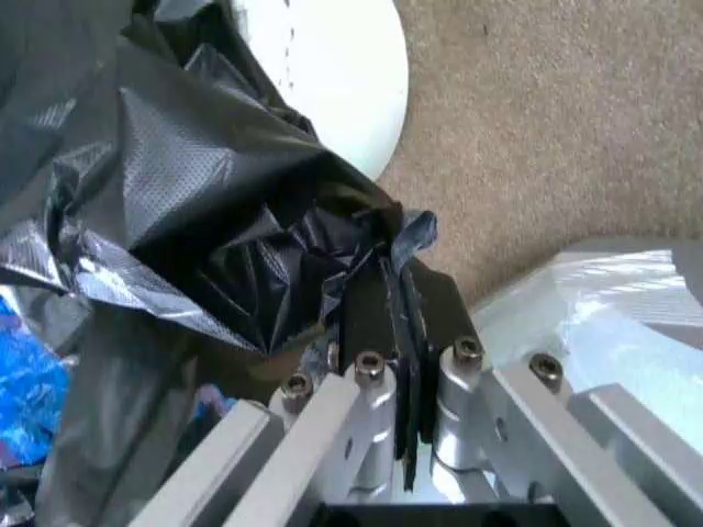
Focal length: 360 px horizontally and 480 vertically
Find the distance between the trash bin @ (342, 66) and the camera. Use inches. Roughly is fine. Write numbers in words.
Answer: Fifteen inches
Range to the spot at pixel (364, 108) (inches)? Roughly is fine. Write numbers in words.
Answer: Fifteen inches
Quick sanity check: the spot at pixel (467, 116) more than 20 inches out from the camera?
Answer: Nope
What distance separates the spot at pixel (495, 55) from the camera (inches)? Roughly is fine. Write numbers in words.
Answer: Thirteen inches
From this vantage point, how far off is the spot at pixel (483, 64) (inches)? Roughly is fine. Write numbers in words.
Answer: Fourteen inches
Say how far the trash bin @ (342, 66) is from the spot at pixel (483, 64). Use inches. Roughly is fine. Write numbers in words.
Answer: Six inches
